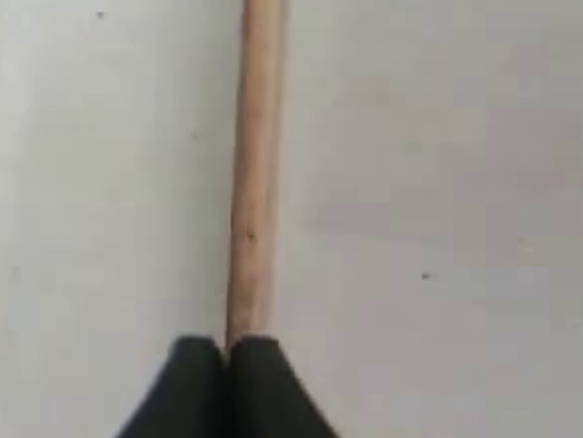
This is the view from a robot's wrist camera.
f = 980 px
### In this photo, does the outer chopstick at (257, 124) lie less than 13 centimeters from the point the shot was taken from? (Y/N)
N

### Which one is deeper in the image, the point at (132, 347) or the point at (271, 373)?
My answer is the point at (132, 347).

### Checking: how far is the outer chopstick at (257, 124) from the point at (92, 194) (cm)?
I get 3.0 centimeters.

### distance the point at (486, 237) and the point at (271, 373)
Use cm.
Close to 7.0 centimeters.

